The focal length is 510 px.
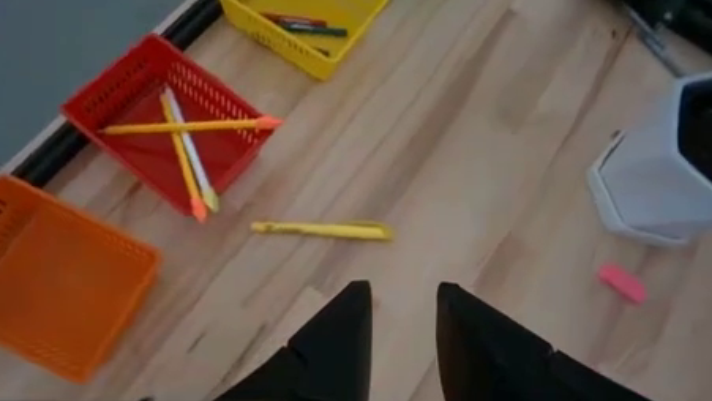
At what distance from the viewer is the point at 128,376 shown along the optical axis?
0.426 metres

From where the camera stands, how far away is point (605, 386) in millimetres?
63

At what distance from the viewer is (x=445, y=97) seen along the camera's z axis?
1.873 ft

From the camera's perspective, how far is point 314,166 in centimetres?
51.9

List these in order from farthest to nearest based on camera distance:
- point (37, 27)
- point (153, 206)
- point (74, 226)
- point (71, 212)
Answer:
point (37, 27)
point (153, 206)
point (74, 226)
point (71, 212)

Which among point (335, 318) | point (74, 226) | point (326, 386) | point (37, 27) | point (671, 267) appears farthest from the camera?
point (37, 27)

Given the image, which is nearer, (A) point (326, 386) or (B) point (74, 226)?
(A) point (326, 386)

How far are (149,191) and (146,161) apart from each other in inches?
1.14

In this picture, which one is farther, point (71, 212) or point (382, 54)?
point (382, 54)

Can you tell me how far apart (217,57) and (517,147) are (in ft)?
1.103

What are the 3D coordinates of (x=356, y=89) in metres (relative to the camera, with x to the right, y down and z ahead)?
(0.000, -0.119, 0.557)

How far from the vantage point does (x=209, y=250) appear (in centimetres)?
47.3

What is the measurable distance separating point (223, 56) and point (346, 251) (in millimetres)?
247

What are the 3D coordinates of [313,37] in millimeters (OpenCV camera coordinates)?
(-47, -178, 567)

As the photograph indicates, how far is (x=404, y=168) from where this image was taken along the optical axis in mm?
533

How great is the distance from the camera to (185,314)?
0.450 metres

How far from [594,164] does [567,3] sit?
22.8 centimetres

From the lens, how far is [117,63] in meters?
0.466

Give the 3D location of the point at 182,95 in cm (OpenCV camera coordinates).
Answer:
(-17.2, -10.3, 51.2)

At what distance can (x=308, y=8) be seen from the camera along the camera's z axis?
579 millimetres

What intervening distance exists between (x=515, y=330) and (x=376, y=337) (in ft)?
1.320

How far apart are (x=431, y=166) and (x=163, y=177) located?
267mm

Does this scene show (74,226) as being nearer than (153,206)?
Yes
